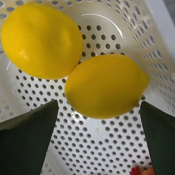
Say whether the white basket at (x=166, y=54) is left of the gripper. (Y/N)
N
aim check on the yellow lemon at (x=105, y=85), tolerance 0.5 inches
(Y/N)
N
